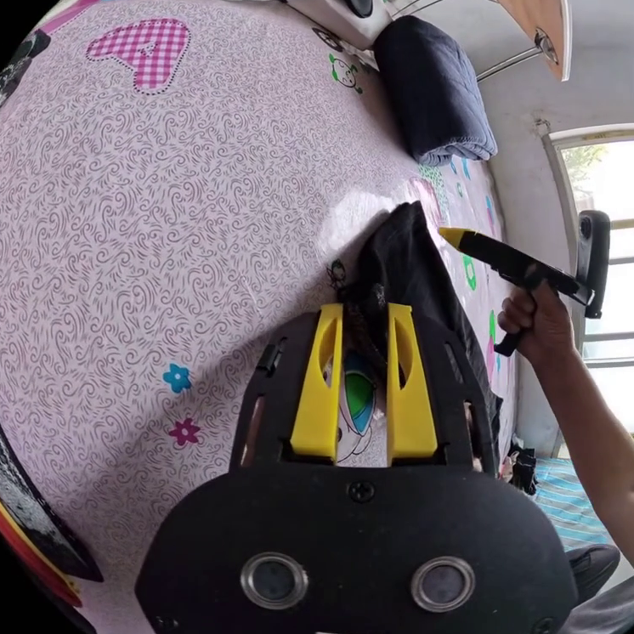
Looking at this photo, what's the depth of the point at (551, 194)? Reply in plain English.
Roughly 91.3 cm.
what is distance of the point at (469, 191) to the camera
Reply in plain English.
About 59.4 cm from the camera.
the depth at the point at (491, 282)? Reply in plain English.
Roughly 69.2 cm.
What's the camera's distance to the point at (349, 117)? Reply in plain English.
22.1 cm from the camera.
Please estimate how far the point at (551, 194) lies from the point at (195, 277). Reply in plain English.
I get 190.4 cm.
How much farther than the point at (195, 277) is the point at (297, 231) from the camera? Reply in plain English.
Looks like 4.7 cm.
